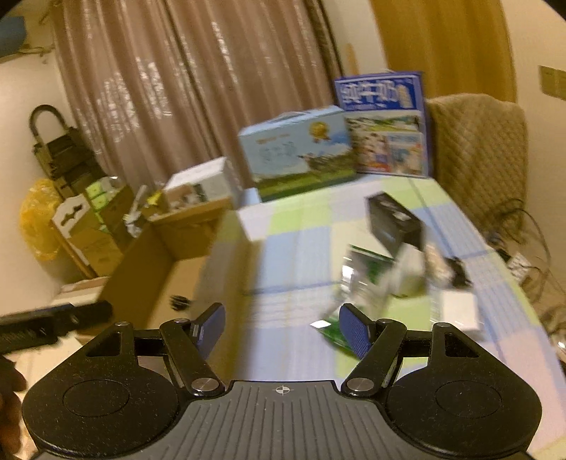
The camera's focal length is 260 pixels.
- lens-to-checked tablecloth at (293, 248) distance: 54.3 centimetres
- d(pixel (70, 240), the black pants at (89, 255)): No black pants in this image
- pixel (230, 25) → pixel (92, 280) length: 168.6 centimetres
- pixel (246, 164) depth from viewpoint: 164.9 centimetres
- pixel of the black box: (395, 220)
